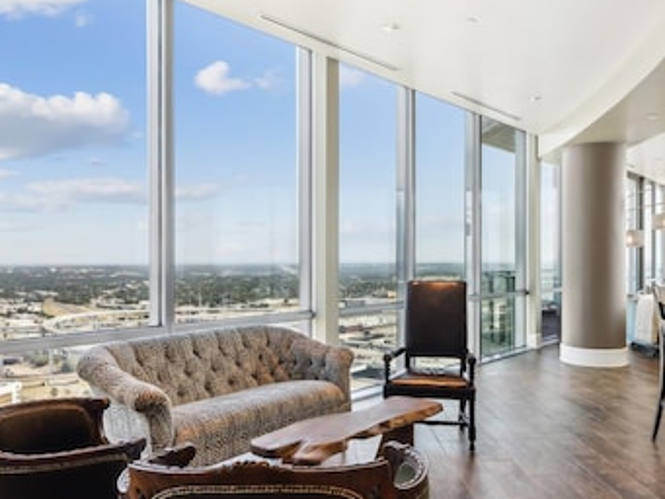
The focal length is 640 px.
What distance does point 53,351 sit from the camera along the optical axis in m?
4.04

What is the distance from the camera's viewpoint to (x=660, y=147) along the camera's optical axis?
28.0 feet

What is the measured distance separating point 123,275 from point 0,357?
918 millimetres

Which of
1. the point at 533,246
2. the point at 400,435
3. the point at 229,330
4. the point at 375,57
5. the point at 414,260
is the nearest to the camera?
the point at 400,435

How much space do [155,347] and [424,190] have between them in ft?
12.8

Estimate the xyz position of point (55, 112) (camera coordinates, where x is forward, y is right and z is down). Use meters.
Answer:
(4.16, -1.71, -0.86)

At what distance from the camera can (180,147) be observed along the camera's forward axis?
4.77 metres

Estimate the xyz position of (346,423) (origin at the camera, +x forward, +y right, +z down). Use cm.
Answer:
(334, 8, 92)

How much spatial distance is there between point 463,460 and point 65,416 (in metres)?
2.53

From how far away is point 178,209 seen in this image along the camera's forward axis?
477 centimetres

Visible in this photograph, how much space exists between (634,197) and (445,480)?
364 inches

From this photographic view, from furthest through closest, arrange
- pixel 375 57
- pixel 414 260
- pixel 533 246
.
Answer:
pixel 533 246, pixel 414 260, pixel 375 57

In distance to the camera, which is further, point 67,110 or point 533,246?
point 533,246

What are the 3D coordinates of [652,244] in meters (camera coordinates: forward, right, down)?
(11.40, 5.97, -0.09)

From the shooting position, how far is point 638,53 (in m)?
5.01

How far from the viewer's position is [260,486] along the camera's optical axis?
1502 millimetres

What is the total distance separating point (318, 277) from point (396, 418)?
2377 millimetres

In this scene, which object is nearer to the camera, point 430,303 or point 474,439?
point 474,439

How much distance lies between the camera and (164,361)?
13.4 ft

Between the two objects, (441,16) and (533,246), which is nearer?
(441,16)

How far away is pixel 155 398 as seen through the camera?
3.26 m

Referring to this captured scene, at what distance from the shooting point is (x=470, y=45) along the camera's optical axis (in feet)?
16.9

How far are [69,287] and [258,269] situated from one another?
5.23 ft
